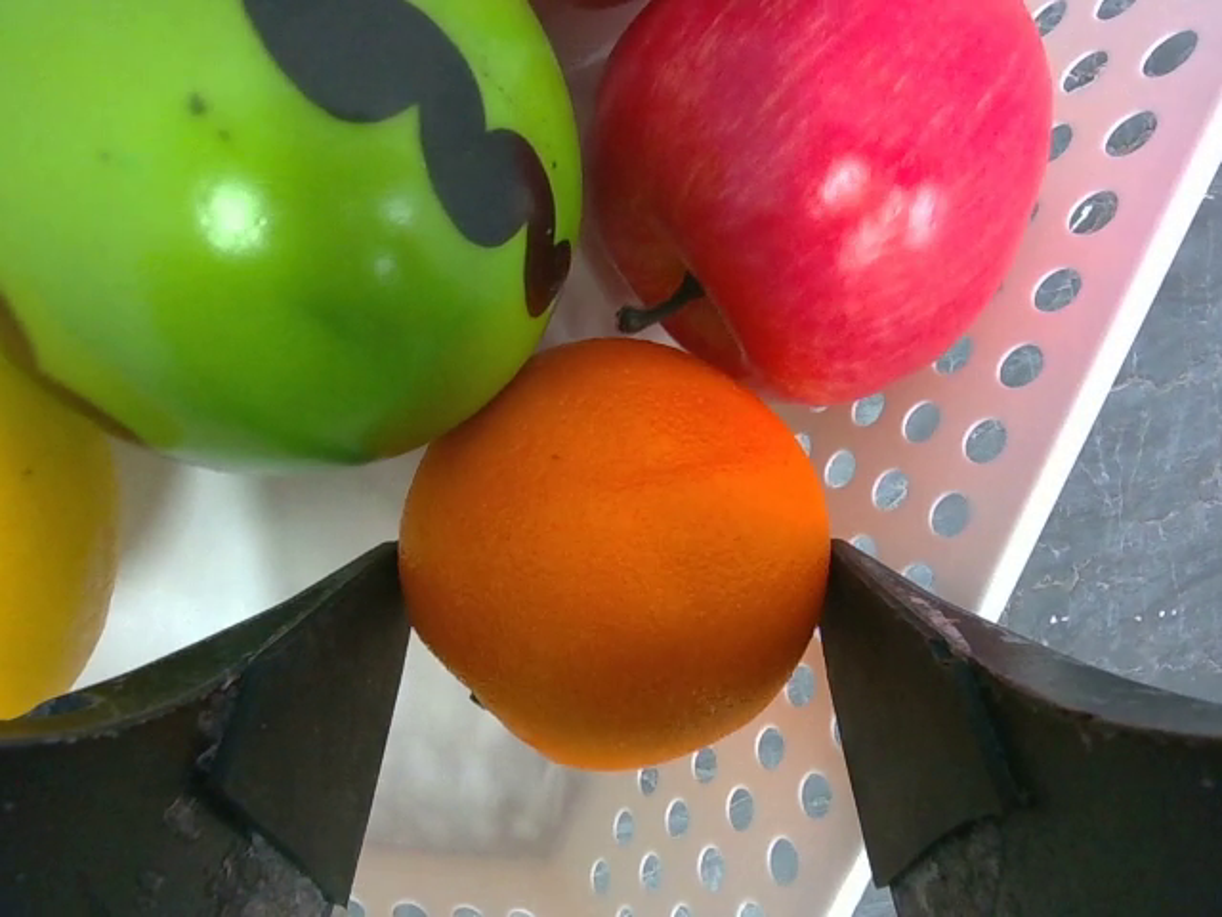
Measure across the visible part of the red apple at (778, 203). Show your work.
True size ≈ 7.0 cm
Endpoints: (596, 203), (1033, 203)
Size in the image = 1033 - 596 = 437 px
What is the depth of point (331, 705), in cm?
10.4
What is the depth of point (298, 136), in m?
0.07
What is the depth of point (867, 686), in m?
0.11
